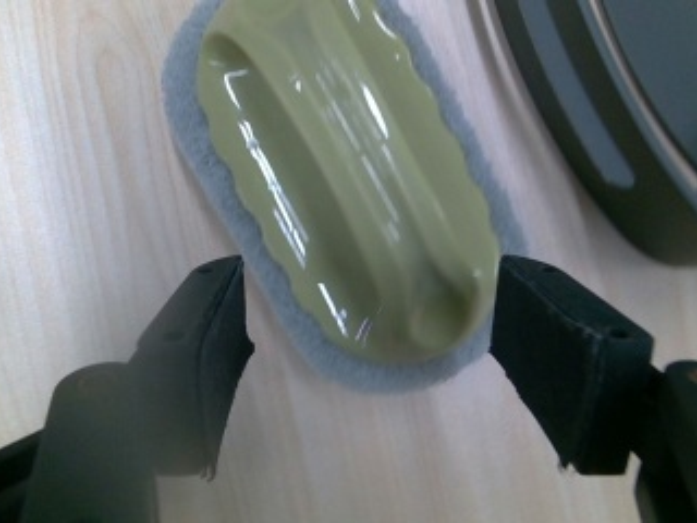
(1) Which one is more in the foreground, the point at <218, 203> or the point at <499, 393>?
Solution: the point at <218, 203>
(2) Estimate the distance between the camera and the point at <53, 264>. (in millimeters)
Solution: 162 mm
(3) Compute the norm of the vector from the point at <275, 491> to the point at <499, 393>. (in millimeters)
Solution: 89 mm
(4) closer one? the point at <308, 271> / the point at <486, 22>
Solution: the point at <308, 271>
